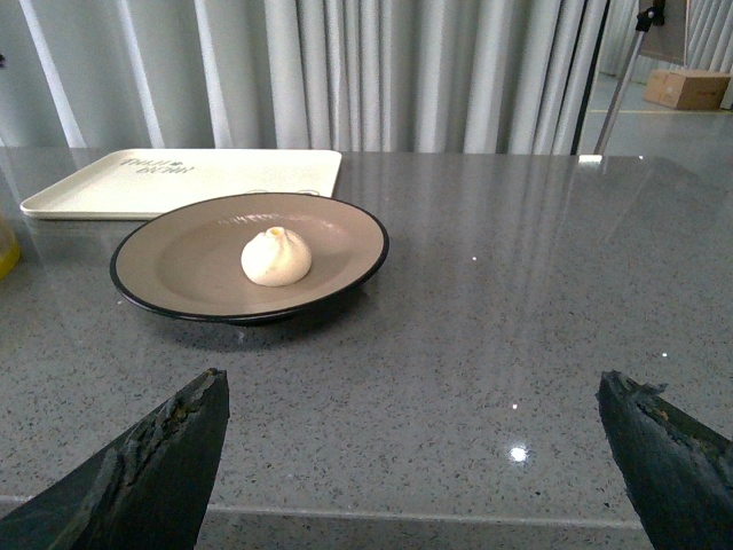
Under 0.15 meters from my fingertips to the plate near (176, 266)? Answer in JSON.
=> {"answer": false}
